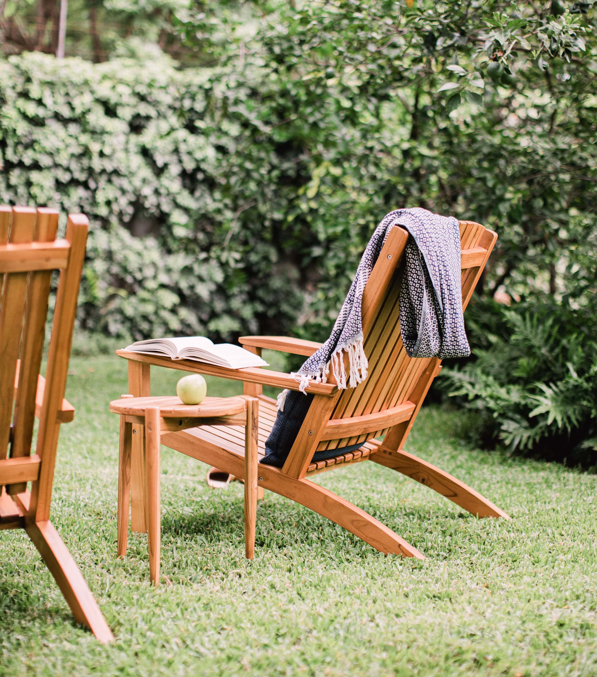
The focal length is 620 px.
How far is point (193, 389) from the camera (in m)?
2.10
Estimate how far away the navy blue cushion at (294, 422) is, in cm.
226.6
